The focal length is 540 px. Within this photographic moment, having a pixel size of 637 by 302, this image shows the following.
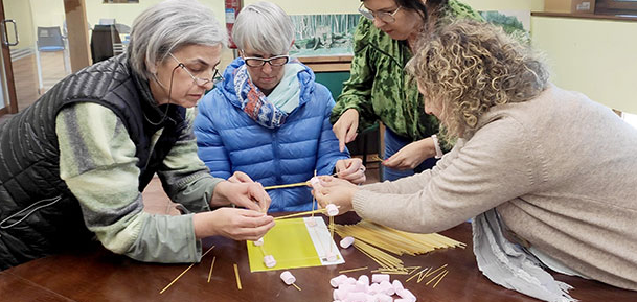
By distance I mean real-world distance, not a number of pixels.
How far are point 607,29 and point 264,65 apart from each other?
2.96 m

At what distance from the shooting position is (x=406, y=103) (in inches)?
90.8

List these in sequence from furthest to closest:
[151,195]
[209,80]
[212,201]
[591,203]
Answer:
[151,195] → [212,201] → [209,80] → [591,203]

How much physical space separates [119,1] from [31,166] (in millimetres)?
4483

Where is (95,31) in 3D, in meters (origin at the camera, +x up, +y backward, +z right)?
(1.26, -5.85, -2.34)

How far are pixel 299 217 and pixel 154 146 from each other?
547mm

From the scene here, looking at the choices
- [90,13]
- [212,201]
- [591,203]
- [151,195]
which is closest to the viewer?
[591,203]

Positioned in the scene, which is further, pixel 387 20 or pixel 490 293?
pixel 387 20

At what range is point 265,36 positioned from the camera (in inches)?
86.2

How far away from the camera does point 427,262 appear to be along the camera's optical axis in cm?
152

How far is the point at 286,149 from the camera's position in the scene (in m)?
2.36

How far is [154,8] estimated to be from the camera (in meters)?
1.46

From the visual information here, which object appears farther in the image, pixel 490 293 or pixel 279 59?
pixel 279 59

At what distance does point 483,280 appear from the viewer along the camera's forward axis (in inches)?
55.5

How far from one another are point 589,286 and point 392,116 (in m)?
1.20

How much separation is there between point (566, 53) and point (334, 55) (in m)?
2.02

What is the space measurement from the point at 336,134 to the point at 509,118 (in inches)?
42.9

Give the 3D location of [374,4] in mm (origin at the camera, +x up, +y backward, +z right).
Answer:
(554, -2044, 214)

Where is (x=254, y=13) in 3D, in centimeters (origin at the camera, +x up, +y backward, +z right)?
(56, -222, -26)

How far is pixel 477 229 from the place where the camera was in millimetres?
1525

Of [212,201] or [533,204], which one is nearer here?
[533,204]

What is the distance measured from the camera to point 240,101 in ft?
7.57

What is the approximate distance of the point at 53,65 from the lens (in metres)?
6.94
